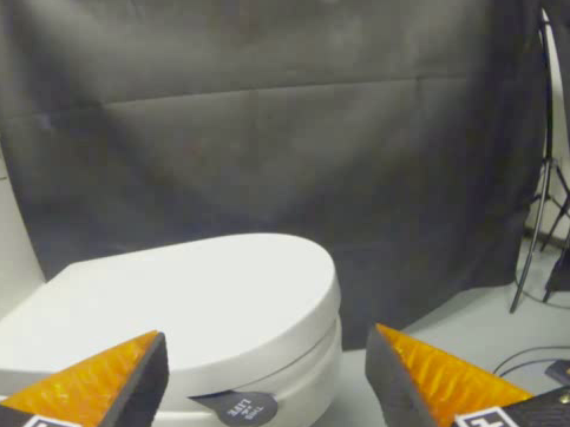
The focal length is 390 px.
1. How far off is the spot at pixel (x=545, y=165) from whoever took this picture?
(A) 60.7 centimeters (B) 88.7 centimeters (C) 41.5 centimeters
B
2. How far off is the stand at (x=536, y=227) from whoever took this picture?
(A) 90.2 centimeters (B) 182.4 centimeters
A
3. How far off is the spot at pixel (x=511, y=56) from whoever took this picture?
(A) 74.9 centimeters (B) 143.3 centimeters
A
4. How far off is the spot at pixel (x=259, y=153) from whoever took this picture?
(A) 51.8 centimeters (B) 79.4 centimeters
B
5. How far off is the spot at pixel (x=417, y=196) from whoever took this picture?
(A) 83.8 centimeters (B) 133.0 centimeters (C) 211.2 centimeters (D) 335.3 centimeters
A
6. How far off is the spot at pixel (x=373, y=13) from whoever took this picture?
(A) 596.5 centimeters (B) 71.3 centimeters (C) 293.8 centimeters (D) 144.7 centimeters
B
